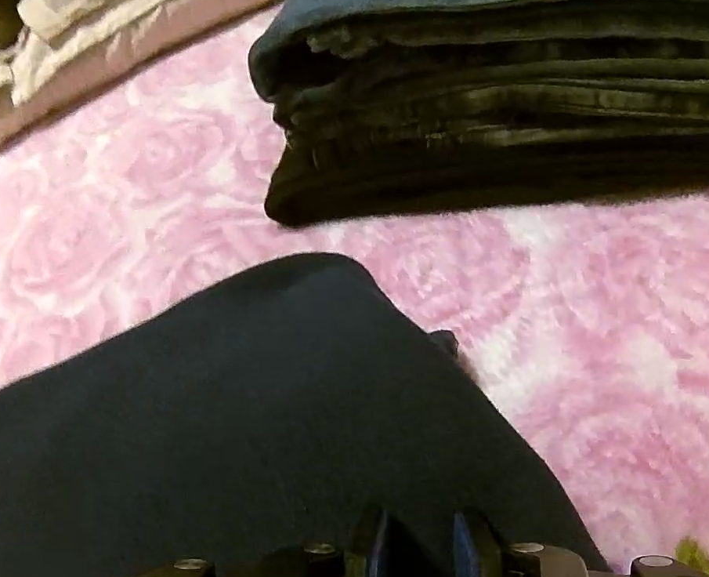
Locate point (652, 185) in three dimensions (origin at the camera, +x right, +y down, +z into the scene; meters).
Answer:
(0.131, -0.050, 0.236)

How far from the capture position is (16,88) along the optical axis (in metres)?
0.51

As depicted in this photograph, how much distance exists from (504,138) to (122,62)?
1.422 ft

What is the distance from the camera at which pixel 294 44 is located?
23.4 centimetres

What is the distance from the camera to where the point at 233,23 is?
1.764 ft

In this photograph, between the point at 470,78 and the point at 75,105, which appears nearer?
the point at 470,78

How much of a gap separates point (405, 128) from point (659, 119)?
0.11m

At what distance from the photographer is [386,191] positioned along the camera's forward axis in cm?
27.5

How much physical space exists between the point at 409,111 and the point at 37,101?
1.519 feet

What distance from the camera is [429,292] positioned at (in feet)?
0.83

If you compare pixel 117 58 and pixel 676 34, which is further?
pixel 117 58

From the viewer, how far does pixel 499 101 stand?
0.749 ft

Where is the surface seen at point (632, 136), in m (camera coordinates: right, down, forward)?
(0.114, -0.067, 0.222)

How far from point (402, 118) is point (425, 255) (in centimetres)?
6.3

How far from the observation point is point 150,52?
0.52m

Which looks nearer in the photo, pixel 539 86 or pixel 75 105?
pixel 539 86

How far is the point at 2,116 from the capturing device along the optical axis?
1.728 ft

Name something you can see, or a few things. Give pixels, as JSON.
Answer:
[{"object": "pink rose-patterned bedspread", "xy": [610, 342]}, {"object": "dark navy garment", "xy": [196, 435]}]
